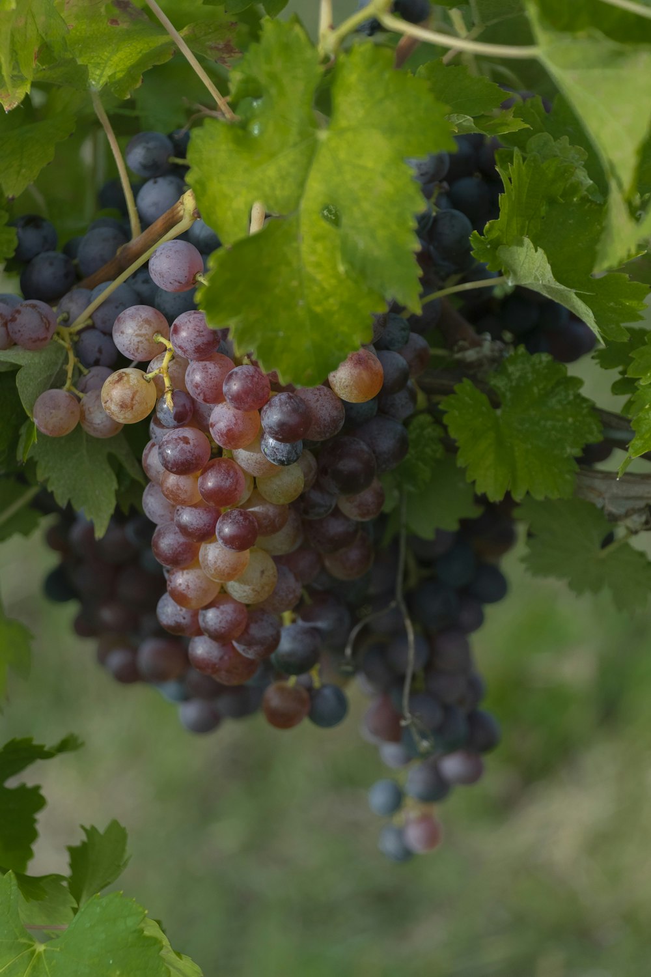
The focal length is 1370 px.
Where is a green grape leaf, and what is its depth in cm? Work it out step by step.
Location: (312, 201)
Edges: (288, 377), (344, 55)
Size in pixels = sqrt((344 - 288)**2 + (377 - 55)**2) = 327 px
Physical size ~ 9.8 cm
Depth = focal length * physical size / size in pixels = 1370 * 9.8 / 327 = 41.1 cm
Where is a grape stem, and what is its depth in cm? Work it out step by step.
Location: (118, 163)
Edges: (95, 93), (140, 232)
Size in pixels = sqrt((140 - 95)**2 + (232 - 93)**2) = 146 px
Physical size ~ 5.4 cm
Depth = focal length * physical size / size in pixels = 1370 * 5.4 / 146 = 50.7 cm
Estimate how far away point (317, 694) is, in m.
0.616
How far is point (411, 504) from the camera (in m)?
0.576
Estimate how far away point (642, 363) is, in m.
0.481
